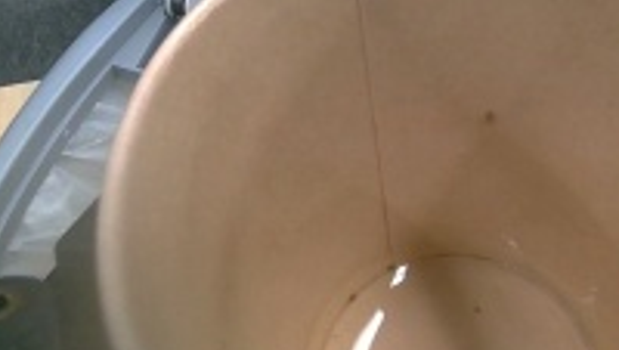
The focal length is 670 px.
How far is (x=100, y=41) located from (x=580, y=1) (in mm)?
133

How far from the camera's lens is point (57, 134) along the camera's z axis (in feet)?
0.583

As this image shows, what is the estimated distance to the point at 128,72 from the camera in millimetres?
190

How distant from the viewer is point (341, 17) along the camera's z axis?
10.3 centimetres

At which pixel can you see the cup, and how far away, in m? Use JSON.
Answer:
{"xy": [506, 199], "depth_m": 0.149}

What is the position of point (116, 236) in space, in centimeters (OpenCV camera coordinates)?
(-2.0, 0.6, 7.2)

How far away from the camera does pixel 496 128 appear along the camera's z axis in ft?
0.435

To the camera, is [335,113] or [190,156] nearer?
[190,156]

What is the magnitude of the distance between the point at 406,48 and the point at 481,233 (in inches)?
2.48

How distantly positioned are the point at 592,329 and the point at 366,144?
0.064 metres

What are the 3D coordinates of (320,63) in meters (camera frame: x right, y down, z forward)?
(0.002, -0.018, 0.108)

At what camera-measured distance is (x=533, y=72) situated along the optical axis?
11.5 cm

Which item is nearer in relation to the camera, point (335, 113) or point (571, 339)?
point (335, 113)

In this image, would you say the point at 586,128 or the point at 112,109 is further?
the point at 112,109

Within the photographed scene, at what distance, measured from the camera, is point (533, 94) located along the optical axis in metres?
0.120

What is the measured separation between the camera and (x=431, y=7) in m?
0.107

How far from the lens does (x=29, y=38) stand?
4.673ft
